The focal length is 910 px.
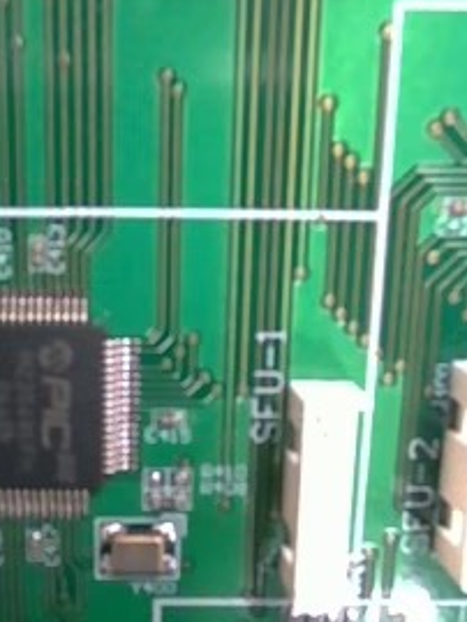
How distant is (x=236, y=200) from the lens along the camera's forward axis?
0.05m

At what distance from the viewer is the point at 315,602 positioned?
50 mm

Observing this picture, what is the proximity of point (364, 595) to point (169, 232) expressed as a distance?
25 millimetres

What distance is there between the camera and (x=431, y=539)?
56 mm

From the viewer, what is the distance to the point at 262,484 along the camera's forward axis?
0.05 metres

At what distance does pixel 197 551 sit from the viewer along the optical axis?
2.13 inches

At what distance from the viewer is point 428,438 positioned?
0.180 ft

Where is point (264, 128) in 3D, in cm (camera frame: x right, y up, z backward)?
(0.2, 1.0, -5.1)

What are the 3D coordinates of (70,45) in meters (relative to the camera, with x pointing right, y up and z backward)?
(-0.009, 0.014, -0.050)

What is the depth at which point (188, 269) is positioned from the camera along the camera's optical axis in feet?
0.17

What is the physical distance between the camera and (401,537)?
56mm

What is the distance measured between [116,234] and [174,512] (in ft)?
0.06

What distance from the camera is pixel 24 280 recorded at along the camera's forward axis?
5.1cm

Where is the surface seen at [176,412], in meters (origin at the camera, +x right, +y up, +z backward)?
(-0.003, -0.006, -0.053)
